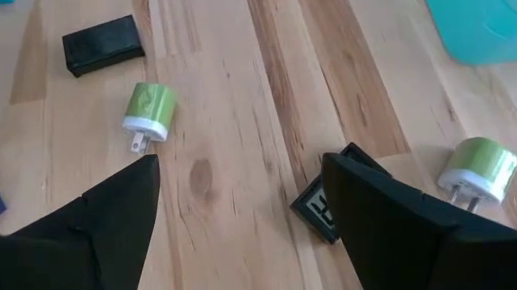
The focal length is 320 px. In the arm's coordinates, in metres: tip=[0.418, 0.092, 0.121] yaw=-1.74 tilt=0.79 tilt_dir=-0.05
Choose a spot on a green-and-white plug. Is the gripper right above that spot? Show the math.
Green-and-white plug: at (148, 112)
Spot straight below the gripper: (253, 211)
Offset right in the picture ≈ -0.070 m
Offset up in the picture ≈ 0.063 m
Picture right, in the arm's axes = (cos(yaw), sin(yaw)) = (cos(-1.74), sin(-1.74)) = (-0.168, -0.986)
Picture up, in the arm's axes = (-sin(yaw), cos(yaw)) = (0.986, -0.168)
Move = offset right × picture right + offset up × picture up = -0.070 × (-0.168, -0.986) + 0.063 × (0.986, -0.168) = (0.074, 0.058) m
New position = tip + move = (0.418, 0.092) + (0.074, 0.058) = (0.492, 0.150) m
Length of the move = √(0.074² + 0.058²) = 0.094 m
Lined up (within 0.02 m)? 0.094 ≥ 0.02, so no
